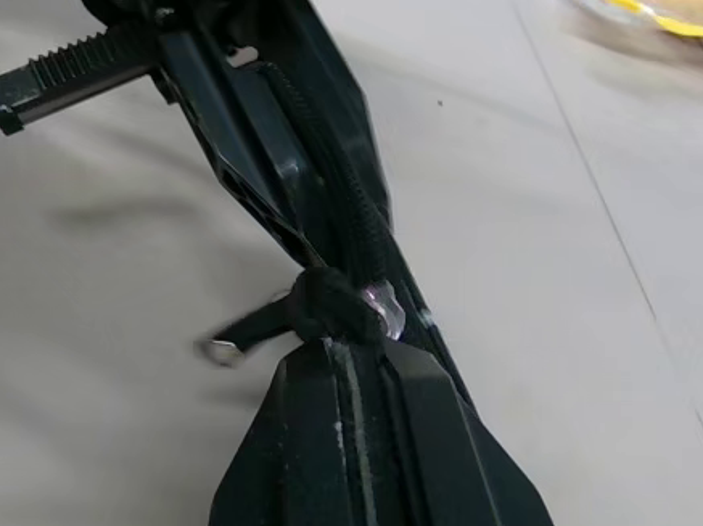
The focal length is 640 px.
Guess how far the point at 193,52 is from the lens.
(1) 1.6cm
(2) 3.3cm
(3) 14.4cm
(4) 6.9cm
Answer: 3
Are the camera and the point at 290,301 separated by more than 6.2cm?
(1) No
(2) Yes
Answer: 2
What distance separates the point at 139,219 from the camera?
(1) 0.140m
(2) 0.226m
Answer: 2
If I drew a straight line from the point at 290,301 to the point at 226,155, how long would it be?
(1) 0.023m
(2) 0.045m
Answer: 2
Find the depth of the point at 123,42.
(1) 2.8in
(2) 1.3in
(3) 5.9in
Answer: 3
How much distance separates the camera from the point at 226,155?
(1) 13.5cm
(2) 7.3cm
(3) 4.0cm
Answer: 1
